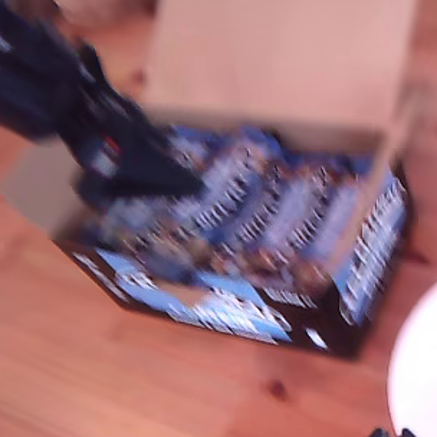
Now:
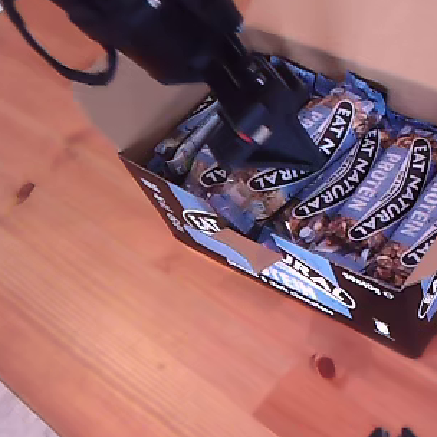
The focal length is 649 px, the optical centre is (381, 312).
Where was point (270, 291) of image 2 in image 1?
[216, 335]
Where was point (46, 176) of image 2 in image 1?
out of view
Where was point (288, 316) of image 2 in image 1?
[235, 354]
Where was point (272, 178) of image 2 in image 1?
[192, 230]
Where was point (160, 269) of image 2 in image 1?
[111, 339]
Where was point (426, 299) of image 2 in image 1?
[344, 300]
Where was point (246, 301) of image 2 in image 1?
[194, 348]
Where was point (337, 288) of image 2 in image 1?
[265, 308]
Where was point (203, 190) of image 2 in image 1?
[131, 252]
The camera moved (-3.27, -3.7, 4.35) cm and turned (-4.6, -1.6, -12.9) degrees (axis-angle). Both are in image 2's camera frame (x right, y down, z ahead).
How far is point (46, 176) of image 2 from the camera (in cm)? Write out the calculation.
In image 1: out of view, so can't triangulate
Depth by eye: about 57.8 cm
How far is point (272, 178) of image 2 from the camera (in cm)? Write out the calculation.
In image 1: (192, 230)
Lens distortion: small
Without the rotation = (192, 230) rotated by (4.6, 1.6, 12.9) degrees = (238, 139)
Parallax in y = 139 - 178 = -39 px
Pixels from centre = 139 - 312 = -173 px
Depth = (focal length * move down - pixels from centre * move ahead) / parallax = (649 * (-3.7) - (-173) * 4.35) / (-39) = (-2401.3 - (-752.55)) / (-39) = -1648.75 / (-39) = 42.3 cm
